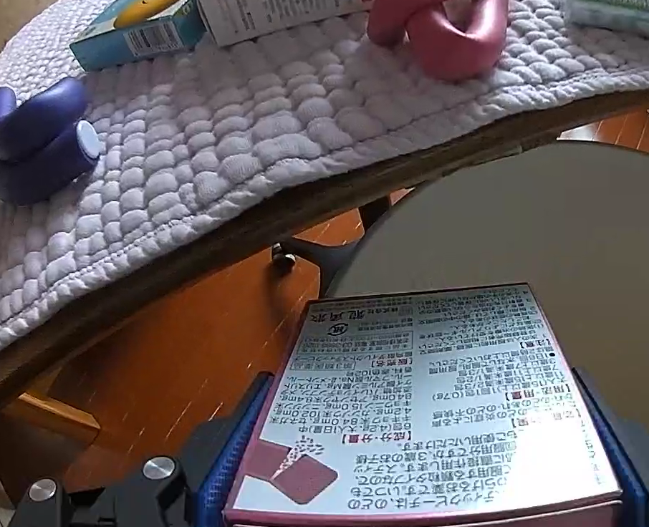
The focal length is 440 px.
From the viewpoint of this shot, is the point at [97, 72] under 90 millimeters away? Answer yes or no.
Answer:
No
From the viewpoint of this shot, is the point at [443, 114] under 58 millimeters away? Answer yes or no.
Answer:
No
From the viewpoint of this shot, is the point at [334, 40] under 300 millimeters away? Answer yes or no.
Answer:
Yes
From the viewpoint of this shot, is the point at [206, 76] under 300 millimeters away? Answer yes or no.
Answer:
Yes
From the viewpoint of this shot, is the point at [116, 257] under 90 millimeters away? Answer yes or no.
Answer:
No
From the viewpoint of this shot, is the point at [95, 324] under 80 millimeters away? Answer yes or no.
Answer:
No
